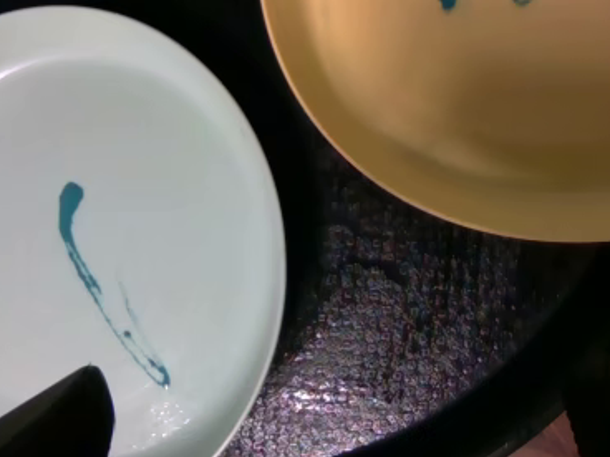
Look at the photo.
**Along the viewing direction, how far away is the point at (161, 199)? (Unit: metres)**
about 0.196m

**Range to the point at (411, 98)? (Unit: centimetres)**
about 16.7cm

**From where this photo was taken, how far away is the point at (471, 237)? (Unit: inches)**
about 6.8in

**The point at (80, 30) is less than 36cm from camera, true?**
yes

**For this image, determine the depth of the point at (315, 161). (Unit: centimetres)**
about 18.7cm

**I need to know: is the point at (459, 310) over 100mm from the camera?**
yes

